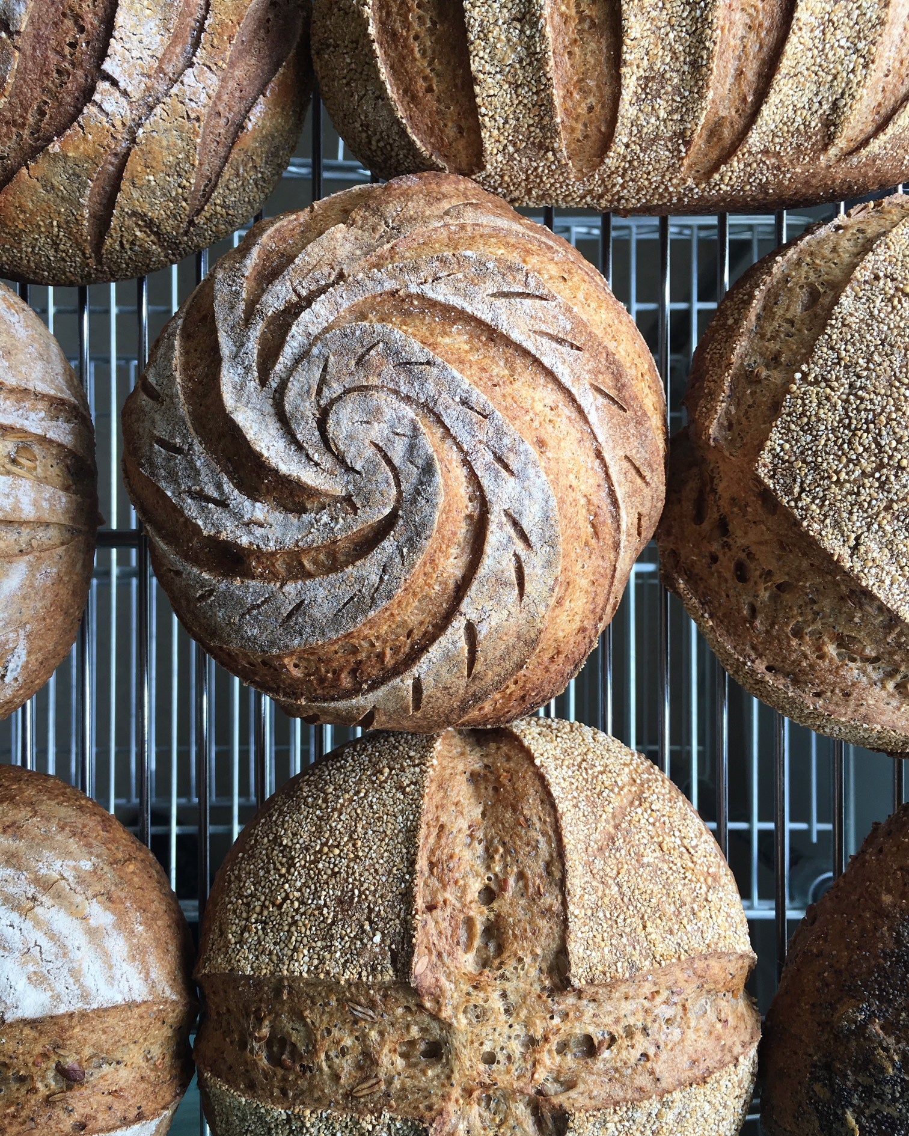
**Tell me how far it is between the spot at pixel (487, 960) and the round bread loaf near (400, 455). Reply in plain English.**
Just about 0.211 meters.

**Tell me how far it is between the spot at pixel (840, 130) and the spot at pixel (738, 547). Reply in plain English.**
Just about 0.183 meters.

**is the spot at pixel (840, 130) further away than 0.29 meters from cam**
yes

**Is the round bread loaf near (400, 455) or is the spot at pixel (738, 547) the farther one from the camera? Reply in plain English.**
The spot at pixel (738, 547), by depth.

**Estimate the camera's range to the spot at pixel (487, 960). Reply in plain English.**
0.563 meters.

**For this image, determine the depth of the spot at pixel (92, 952). Reply in plain English.**
0.570 meters.

